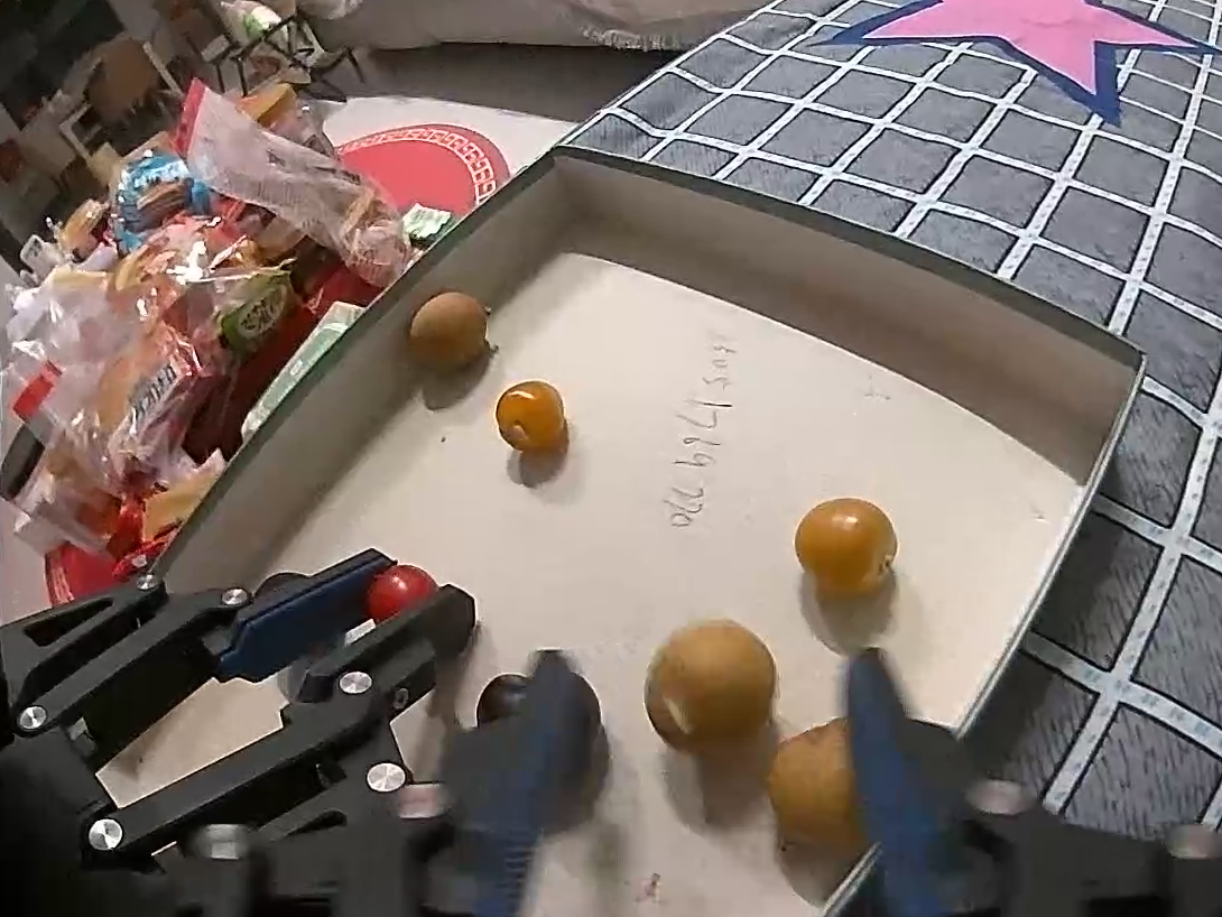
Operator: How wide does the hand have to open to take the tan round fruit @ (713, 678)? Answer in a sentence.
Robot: The real width of the tan round fruit @ (713, 678) is roughly 1.1 inches.
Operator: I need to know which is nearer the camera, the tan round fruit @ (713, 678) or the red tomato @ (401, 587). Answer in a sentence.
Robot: In the comparison between the tan round fruit @ (713, 678) and the red tomato @ (401, 587), the closer to the camera is the tan round fruit.
